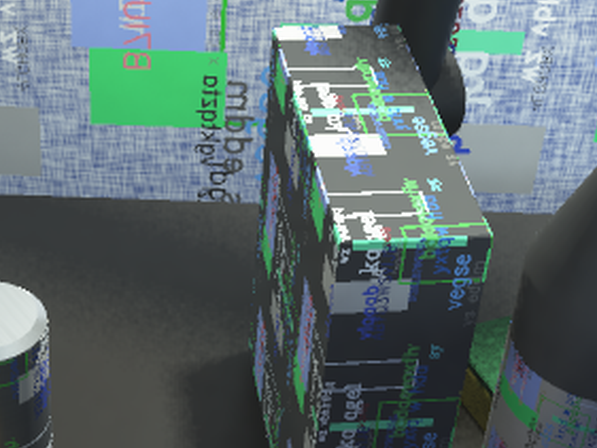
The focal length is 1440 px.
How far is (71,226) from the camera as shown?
0.880 m

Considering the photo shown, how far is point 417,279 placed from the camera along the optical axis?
1.857 ft

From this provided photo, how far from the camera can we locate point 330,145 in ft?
1.974

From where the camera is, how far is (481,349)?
30.28 inches

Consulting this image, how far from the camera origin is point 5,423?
609 millimetres

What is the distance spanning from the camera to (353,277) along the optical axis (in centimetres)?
56.0

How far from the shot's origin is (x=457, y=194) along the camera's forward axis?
0.580 m

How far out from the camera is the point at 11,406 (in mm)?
605

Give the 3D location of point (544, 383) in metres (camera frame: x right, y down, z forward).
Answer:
(0.097, 0.063, 0.575)

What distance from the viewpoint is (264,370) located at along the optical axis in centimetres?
74.6
